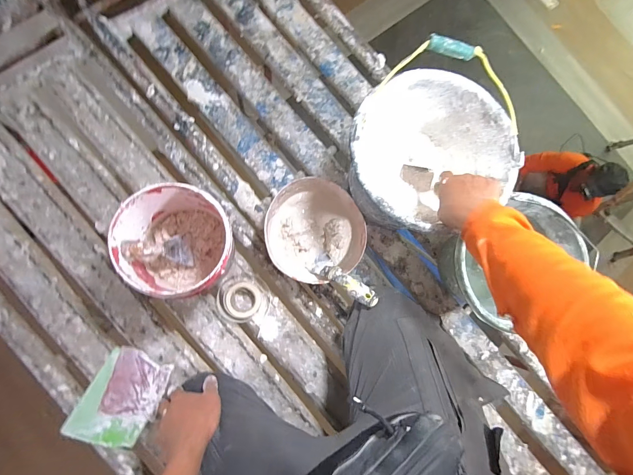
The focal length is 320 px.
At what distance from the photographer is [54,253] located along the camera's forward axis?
2.108 feet

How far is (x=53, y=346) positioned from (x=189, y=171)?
0.44m

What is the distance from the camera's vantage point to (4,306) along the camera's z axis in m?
0.62

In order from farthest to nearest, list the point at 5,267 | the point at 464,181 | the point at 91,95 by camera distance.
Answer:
the point at 91,95 → the point at 5,267 → the point at 464,181

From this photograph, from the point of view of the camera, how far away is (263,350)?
2.226 feet

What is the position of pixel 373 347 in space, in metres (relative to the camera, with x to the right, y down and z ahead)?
(0.096, 0.185, 0.541)

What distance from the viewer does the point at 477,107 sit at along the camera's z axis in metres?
0.56

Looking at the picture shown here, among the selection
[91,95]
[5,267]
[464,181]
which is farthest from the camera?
[91,95]

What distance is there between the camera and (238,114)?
717 millimetres

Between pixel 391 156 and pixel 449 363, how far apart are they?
16.60 inches

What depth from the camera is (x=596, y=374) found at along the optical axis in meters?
0.27

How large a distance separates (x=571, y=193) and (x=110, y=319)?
2510 millimetres

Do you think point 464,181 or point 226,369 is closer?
point 464,181

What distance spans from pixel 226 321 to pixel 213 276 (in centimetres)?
19.9

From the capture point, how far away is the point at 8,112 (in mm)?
663

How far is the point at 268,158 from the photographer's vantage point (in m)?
0.71

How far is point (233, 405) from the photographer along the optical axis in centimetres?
52.1

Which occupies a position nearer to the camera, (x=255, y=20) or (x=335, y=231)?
(x=335, y=231)

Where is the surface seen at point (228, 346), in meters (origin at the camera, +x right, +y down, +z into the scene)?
(-0.181, 0.223, 0.663)

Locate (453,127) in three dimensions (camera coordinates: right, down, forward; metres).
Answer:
(0.263, -0.212, 0.621)

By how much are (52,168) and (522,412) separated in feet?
3.71

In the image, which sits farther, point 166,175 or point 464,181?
point 166,175

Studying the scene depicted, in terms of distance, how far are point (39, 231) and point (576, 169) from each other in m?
2.61
